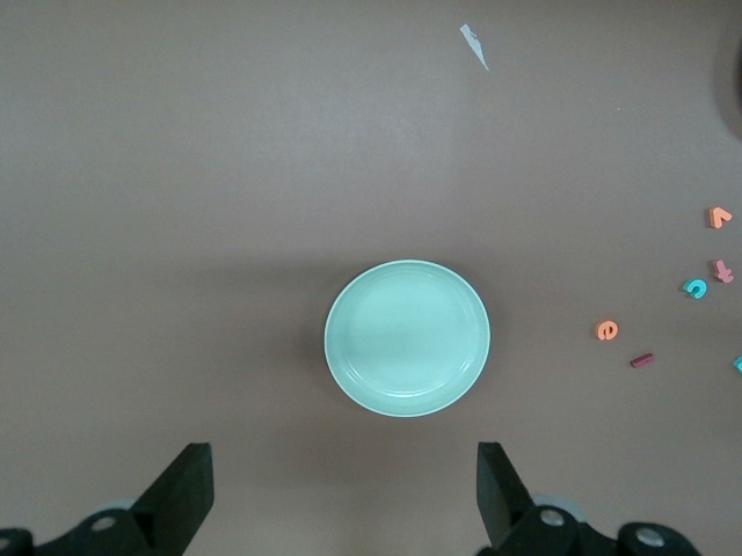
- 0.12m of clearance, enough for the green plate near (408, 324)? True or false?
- false
